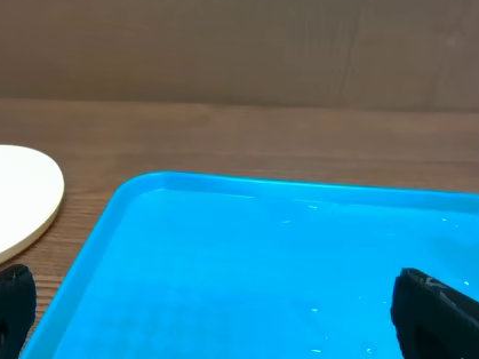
Is the tray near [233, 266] on the gripper's right or left side? Format: JSON Answer: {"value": "right"}
Give me the range from the camera to the tray. (Unit: centimetres) Format: JSON Answer: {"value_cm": 31.1}
